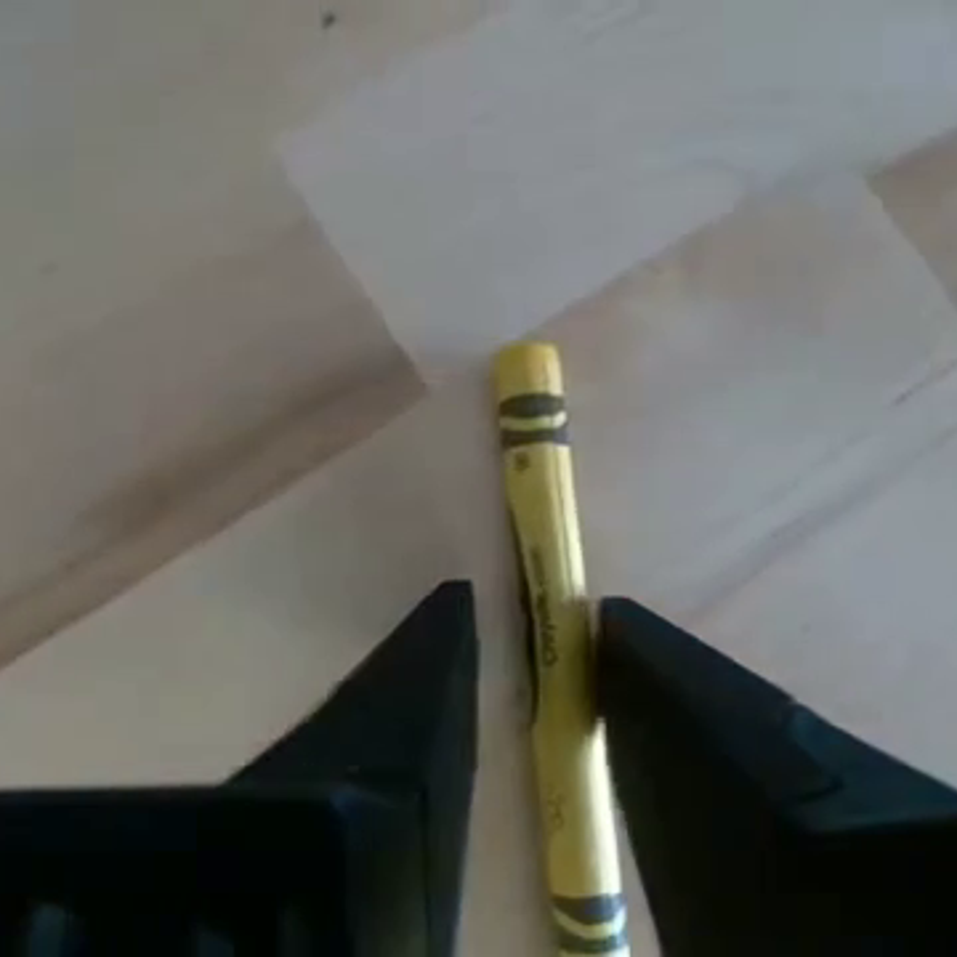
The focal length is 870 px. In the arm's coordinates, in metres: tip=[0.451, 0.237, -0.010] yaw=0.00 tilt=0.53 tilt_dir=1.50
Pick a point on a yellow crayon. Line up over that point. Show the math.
Yellow crayon: pixel (548, 599)
Where the gripper would land: (557, 623)
Offset right in the image ≈ -0.003 m
Offset up in the image ≈ 0.002 m
Image right, in the arm's axes = (cos(yaw), sin(yaw)) = (cos(0.00), sin(0.00)) = (1.000, 0.000)
Image up, in the arm's axes = (-sin(yaw), cos(yaw)) = (0.000, 1.000)
Move = offset right × image right + offset up × image up = -0.003 × (1.000, 0.000) + 0.002 × (0.000, 1.000) = (-0.003, 0.002) m
New position = tip + move = (0.451, 0.237) + (-0.003, 0.002) = (0.448, 0.239) m
Distance to move = √((-0.003)² + 0.002²) = 0.004 m
Already lined up (within 0.02 m)? 0.004 < 0.02, so yes
